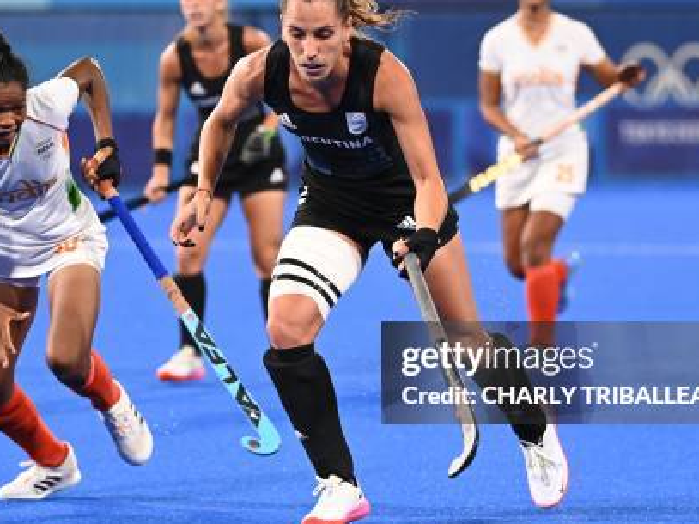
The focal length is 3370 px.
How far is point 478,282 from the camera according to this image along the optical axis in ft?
61.7

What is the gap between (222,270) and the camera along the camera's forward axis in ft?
90.6

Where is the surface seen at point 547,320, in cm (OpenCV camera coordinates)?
(98, 29, 1676)

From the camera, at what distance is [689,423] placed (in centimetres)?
1528

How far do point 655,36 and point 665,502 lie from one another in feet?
130

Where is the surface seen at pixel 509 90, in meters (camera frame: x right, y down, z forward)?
(0.83, -0.90, 17.61)

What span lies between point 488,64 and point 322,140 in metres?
6.32

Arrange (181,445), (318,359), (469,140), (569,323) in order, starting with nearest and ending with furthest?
(318,359)
(181,445)
(569,323)
(469,140)

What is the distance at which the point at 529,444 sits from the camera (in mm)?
11890

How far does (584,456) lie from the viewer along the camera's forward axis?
13826 mm

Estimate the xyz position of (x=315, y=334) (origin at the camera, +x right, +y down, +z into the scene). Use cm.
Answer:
(-11, 24, 1110)

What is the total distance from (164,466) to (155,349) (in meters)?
6.12

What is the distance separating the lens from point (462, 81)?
5144cm

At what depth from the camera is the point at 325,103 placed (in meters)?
10.9

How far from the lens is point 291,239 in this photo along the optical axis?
1144 cm

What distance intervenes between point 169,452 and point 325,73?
391 centimetres

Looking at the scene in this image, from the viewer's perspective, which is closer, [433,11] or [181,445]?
[181,445]

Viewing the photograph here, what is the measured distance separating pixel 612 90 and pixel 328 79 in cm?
664

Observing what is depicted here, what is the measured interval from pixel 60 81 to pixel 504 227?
5.70 metres

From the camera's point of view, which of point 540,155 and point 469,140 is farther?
point 469,140

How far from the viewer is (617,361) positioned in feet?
57.4

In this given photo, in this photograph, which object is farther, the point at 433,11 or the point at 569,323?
the point at 433,11

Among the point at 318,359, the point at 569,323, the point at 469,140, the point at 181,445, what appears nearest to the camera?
the point at 318,359
